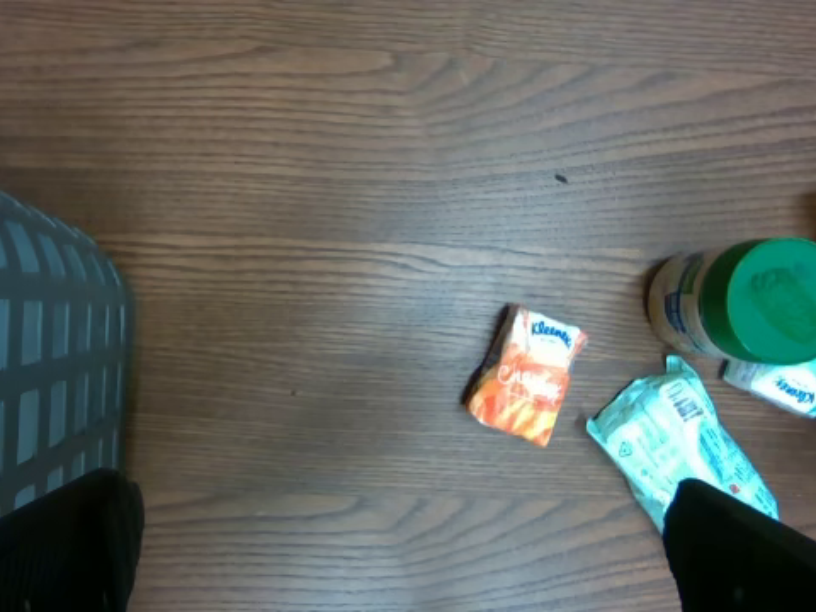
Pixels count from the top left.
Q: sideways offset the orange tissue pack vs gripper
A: Right by 2.8 in
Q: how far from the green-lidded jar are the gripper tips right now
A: ~10.1 in
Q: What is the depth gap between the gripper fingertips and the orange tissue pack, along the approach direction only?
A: ~8.0 in
